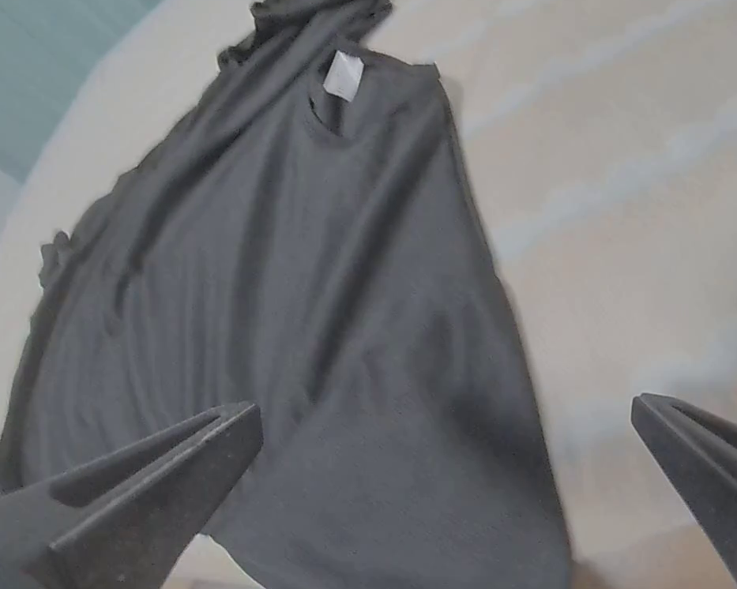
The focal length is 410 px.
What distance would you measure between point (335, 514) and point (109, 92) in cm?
101.0

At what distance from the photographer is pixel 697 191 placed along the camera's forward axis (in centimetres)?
11.9

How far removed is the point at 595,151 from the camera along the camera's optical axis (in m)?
0.149

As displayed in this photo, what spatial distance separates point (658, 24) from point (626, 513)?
22.2 cm

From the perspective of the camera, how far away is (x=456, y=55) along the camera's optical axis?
8.56 inches

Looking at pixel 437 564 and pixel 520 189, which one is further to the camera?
pixel 520 189

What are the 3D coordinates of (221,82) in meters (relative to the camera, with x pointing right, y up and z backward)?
(-0.155, 0.205, -0.369)

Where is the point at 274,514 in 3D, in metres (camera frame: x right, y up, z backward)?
(-0.043, -0.098, -0.177)

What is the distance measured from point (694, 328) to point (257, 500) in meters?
0.190

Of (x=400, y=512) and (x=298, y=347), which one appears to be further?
(x=298, y=347)

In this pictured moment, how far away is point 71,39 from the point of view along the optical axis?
140.9 centimetres

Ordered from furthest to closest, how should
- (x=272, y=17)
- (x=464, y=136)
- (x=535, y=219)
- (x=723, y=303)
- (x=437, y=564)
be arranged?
(x=272, y=17) → (x=464, y=136) → (x=535, y=219) → (x=437, y=564) → (x=723, y=303)

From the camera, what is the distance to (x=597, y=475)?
0.121 metres

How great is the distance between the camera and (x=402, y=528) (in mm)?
146

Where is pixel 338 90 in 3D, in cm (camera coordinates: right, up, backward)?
(-2.4, 14.0, -26.3)

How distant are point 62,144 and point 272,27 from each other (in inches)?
35.39

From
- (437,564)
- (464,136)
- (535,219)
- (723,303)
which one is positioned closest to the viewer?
(723,303)

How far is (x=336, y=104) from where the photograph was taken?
0.855 feet

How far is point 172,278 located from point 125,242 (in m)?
0.084

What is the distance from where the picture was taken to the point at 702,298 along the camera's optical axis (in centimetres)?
11.1

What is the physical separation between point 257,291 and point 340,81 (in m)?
0.155

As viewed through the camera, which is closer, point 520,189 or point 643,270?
point 643,270

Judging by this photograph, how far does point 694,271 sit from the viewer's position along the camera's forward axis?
0.114 meters
